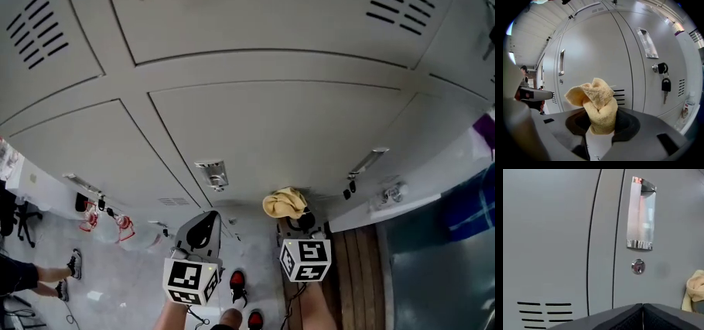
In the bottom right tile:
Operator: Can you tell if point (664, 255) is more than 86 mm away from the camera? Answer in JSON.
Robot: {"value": true}
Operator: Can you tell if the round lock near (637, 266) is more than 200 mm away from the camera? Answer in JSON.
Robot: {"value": false}
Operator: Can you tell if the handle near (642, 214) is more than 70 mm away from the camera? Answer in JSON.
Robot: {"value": true}
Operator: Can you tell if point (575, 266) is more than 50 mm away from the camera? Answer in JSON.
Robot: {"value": true}
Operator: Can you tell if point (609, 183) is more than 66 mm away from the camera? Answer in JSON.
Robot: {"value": true}
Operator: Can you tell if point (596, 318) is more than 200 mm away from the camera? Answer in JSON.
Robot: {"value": false}
